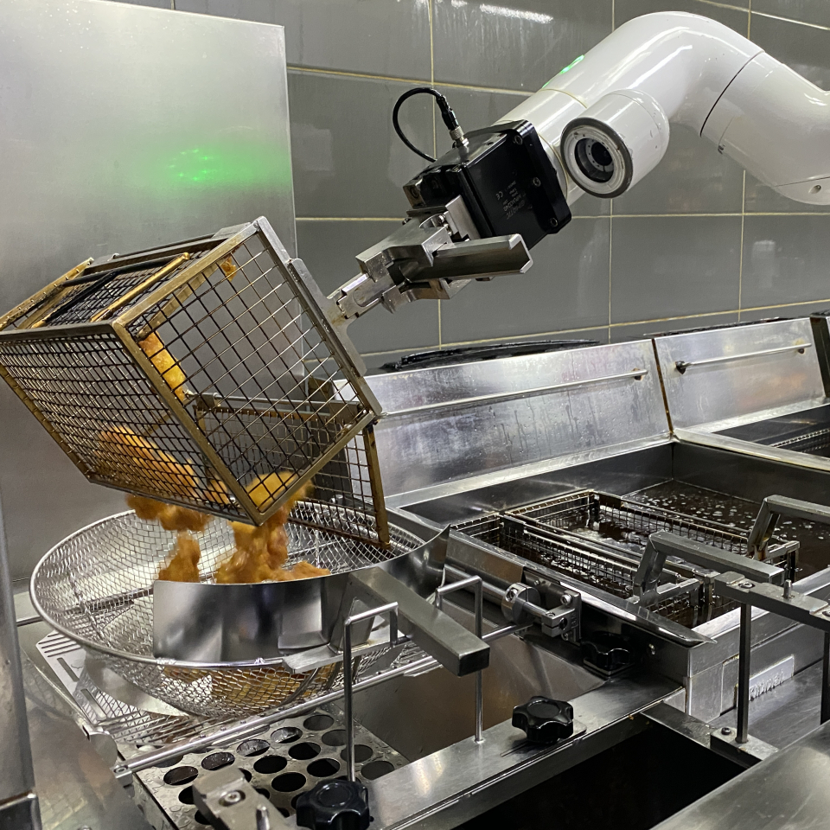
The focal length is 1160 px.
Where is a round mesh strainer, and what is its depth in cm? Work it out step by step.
Pixel: (124, 624)
Edge pixels: (35, 604), (419, 541)
Size in the image = sqrt((419 - 35)**2 + (604 - 541)**2) = 389 px
Actual size ~ 37.9 cm
Depth = focal length * actual size / size in the image = 1160 * 37.9 / 389 = 113.0 cm
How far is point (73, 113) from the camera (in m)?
1.300
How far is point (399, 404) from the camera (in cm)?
157.3
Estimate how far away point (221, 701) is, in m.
0.994
